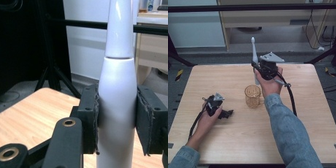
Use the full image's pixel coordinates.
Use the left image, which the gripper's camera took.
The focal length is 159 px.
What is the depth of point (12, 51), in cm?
131.2
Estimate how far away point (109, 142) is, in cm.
9.6
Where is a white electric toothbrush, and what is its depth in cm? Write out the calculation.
Pixel: (118, 90)
Opposite edges: (99, 87), (137, 88)
Size in pixels = √((137 − 99)² + (88 − 87)²) = 38 px
Actual size ≈ 2.2 cm
Depth = focal length × actual size ÷ size in pixels = 159 × 2.2 ÷ 38 = 9.2 cm
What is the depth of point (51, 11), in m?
1.252
